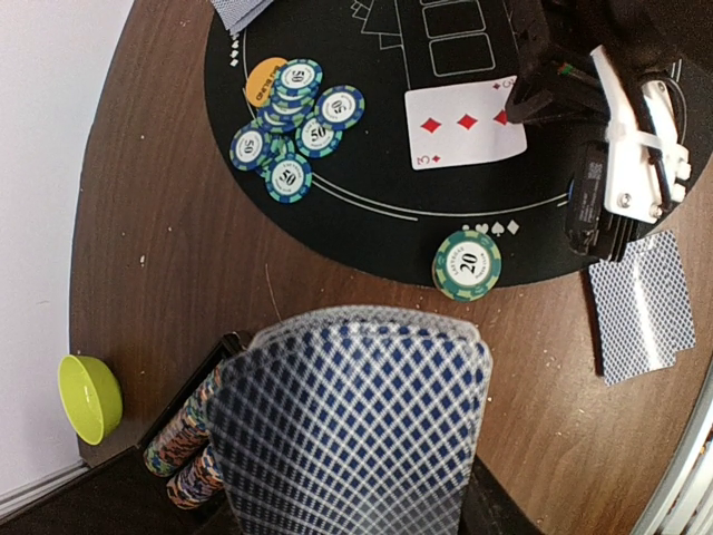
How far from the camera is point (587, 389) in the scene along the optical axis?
22.8 cm

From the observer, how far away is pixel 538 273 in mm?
234

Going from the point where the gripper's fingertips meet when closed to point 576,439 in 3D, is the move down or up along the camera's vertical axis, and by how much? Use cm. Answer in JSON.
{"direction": "down", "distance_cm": 6.7}

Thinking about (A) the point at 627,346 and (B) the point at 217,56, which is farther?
(B) the point at 217,56

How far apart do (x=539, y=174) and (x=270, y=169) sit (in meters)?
0.202

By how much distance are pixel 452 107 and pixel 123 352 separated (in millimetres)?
428

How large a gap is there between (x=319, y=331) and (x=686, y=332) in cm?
26.6

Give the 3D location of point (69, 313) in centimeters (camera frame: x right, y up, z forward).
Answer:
(-42.5, -5.1, 41.7)

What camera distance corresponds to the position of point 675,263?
7.80 inches

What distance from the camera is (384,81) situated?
0.259 meters

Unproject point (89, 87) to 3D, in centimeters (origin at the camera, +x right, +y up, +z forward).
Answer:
(-37.5, 25.7, 36.4)

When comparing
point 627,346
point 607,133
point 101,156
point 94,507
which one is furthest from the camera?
point 101,156

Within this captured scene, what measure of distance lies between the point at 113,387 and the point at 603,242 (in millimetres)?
478

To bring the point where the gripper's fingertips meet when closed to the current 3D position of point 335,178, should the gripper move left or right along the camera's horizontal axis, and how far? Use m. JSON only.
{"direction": "left", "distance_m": 0.025}

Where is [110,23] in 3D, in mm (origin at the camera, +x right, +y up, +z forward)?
(-356, 352, 352)

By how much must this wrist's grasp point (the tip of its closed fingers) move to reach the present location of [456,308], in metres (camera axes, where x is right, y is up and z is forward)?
(0.061, 0.031, 0.162)

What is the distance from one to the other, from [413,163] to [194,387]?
260mm

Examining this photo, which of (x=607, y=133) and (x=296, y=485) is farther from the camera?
(x=607, y=133)

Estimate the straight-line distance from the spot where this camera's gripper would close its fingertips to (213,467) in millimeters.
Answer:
260

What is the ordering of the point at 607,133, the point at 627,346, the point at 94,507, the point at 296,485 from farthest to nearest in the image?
the point at 94,507
the point at 627,346
the point at 607,133
the point at 296,485

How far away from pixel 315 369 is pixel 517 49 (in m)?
0.272

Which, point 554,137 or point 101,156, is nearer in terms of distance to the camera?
point 554,137

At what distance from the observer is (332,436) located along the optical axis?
0.228ft

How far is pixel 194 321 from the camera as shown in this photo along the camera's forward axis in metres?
0.330

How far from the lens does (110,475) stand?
0.982ft

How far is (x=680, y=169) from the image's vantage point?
12.3 cm

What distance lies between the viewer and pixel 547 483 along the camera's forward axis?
0.238 metres
